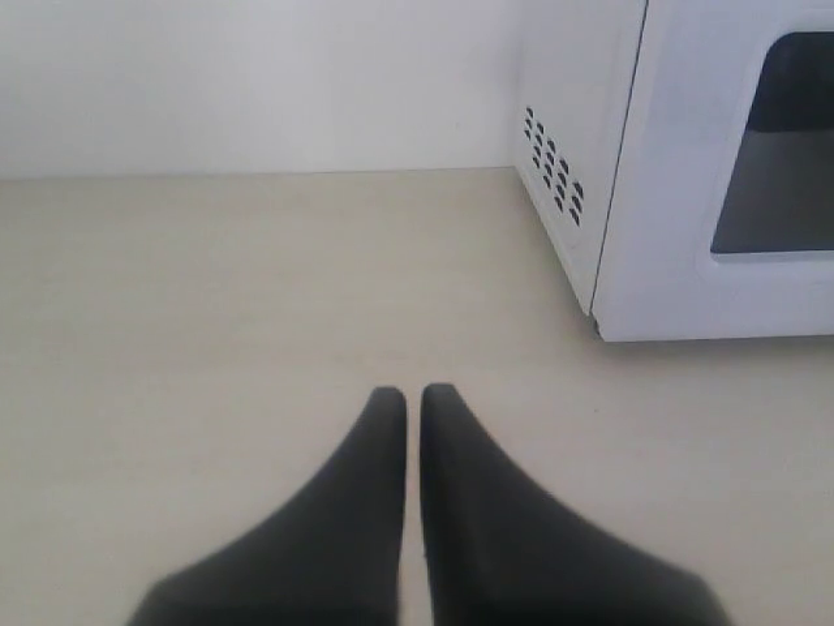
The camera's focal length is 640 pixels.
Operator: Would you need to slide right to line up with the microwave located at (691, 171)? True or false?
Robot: True
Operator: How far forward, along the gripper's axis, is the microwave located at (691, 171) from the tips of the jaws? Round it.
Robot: 0.24 metres
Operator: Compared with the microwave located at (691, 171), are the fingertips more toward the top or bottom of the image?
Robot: Bottom
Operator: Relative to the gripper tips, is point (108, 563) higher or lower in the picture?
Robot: Lower
